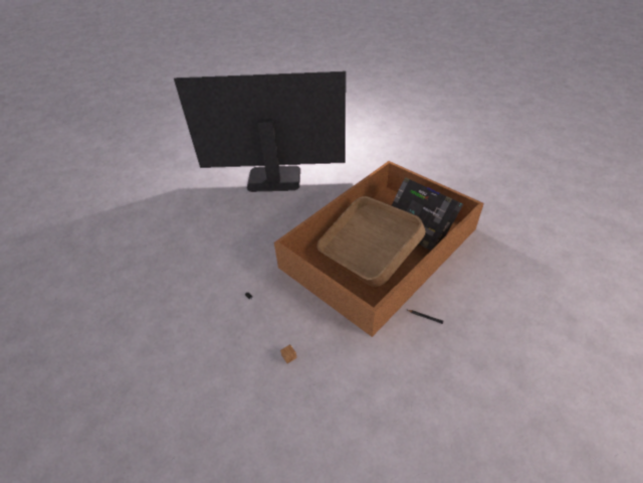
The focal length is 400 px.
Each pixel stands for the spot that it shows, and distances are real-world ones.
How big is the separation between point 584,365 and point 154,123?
2.106m

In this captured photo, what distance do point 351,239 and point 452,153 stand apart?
29.95 inches

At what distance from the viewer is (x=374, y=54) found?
8.713 feet

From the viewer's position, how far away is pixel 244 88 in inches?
56.34

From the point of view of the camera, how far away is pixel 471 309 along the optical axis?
1.209 metres

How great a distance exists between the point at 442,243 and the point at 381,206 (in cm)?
24.2

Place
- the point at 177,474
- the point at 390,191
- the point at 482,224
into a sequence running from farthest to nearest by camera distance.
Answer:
the point at 390,191
the point at 482,224
the point at 177,474

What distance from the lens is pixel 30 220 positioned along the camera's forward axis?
1.581 metres

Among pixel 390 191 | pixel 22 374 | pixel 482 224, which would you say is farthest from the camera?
pixel 390 191

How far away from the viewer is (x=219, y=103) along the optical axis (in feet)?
4.824

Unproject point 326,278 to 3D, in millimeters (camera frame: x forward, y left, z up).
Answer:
(1161, -13, -106)

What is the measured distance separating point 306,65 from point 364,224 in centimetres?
161.0

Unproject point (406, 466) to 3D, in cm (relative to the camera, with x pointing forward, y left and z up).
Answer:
(91.5, -19.2, -50.9)

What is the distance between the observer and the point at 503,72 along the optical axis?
7.811 feet

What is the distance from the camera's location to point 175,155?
187.8 cm

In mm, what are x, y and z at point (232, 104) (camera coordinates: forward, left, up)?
(1473, 325, 501)

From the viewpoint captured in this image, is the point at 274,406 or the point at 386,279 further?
the point at 386,279

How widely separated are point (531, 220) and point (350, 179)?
70.9 cm

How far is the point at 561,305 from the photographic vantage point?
47.52 inches

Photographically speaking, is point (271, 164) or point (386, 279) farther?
point (271, 164)

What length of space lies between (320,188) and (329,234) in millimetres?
331

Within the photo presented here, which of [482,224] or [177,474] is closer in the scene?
[177,474]

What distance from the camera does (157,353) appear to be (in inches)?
45.01
